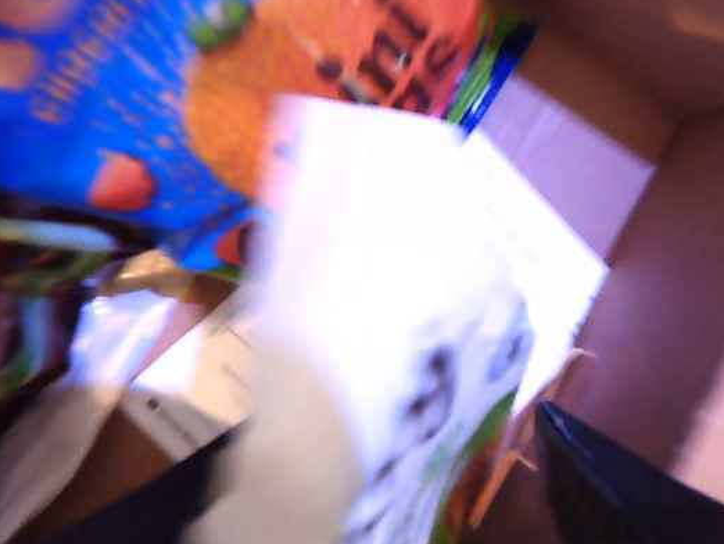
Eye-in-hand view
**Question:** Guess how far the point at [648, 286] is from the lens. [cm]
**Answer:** 17 centimetres

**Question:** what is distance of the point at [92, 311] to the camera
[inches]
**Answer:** 6 inches

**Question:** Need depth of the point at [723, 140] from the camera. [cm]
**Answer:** 16 centimetres

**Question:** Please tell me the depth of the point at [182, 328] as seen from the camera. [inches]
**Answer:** 6 inches

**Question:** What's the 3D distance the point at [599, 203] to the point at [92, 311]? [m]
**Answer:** 0.14 metres

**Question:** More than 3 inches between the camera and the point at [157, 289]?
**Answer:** yes

